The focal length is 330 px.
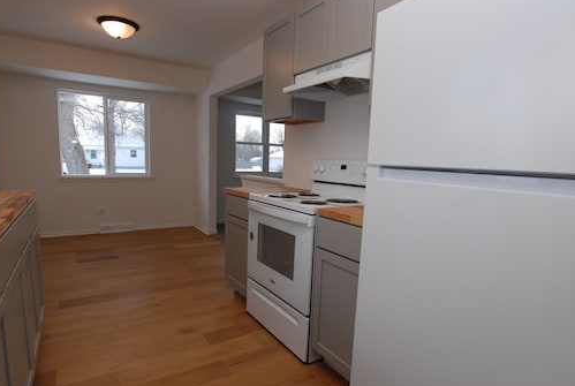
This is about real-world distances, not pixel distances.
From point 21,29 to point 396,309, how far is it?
4.49m

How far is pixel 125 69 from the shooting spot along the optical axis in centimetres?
435

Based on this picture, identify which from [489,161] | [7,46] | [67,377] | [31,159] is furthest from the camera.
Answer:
[31,159]

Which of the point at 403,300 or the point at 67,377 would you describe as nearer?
the point at 403,300

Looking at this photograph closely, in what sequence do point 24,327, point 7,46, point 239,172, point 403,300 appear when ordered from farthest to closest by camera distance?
point 239,172 → point 7,46 → point 24,327 → point 403,300

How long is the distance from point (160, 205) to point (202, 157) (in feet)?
3.46

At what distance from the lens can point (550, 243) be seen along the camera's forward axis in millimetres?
775

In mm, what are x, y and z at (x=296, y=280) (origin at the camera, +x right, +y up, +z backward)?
(54, -517, -1933)

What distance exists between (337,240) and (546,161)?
3.29 feet

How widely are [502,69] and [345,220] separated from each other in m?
0.91

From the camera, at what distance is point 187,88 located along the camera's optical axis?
15.9ft

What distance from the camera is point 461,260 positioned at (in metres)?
0.95

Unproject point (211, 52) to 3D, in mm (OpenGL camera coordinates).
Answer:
(-933, 1716, -4123)

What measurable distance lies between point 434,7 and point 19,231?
1878 millimetres

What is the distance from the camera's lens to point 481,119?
0.90 metres

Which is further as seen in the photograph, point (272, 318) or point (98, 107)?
point (98, 107)

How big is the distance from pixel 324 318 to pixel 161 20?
120 inches

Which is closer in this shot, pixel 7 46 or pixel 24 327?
pixel 24 327

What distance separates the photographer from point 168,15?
3092 millimetres

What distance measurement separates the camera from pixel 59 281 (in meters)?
2.99

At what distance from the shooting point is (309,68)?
229 cm

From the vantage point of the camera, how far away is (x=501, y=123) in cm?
86

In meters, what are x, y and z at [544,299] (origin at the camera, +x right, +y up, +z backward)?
(0.61, -0.25, -0.78)
